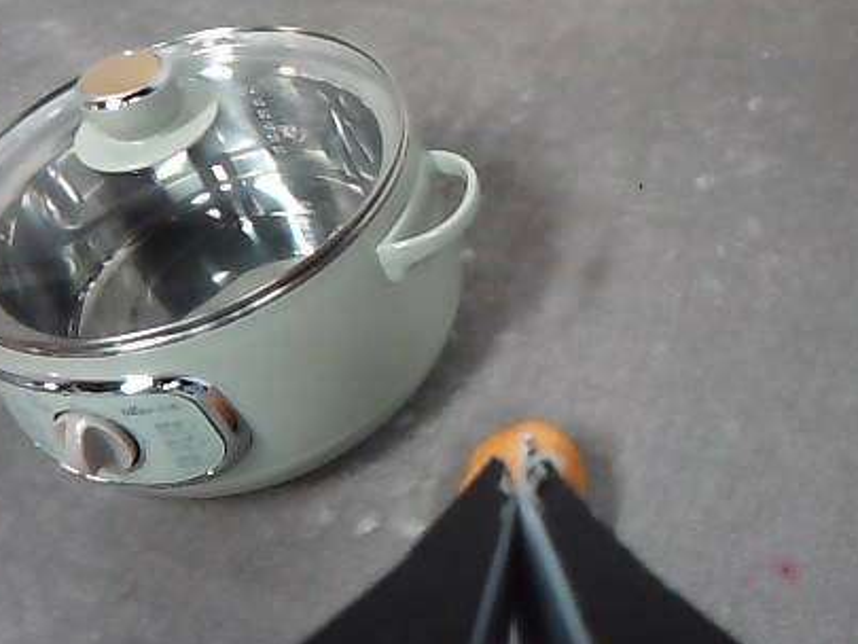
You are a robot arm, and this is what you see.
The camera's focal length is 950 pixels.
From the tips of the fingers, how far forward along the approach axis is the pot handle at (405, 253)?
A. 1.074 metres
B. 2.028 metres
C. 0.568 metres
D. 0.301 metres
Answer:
D
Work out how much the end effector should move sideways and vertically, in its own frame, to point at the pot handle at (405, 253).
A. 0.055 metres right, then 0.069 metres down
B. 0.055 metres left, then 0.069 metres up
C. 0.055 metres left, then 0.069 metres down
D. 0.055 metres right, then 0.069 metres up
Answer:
C
